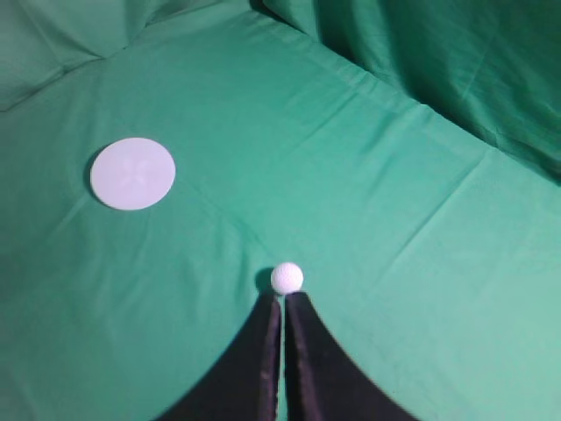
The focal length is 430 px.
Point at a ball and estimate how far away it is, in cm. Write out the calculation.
Pixel: (287, 277)
Edges: (271, 283), (302, 272)
Span in the image = √((302 - 271)² + (283 - 272)²) = 33 px
Physical span ≈ 4.0 cm
Depth = focal length · physical span / span in the image = 430 · 4.0 / 33 = 52.1 cm
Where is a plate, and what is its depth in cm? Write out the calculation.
Pixel: (134, 172)
Edges: (90, 174), (175, 174)
Span in the image = 175 - 90 = 85 px
Physical span ≈ 12.6 cm
Depth = focal length · physical span / span in the image = 430 · 12.6 / 85 = 63.7 cm
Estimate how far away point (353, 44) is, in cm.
76.9
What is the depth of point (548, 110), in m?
0.608
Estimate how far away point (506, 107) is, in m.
0.651
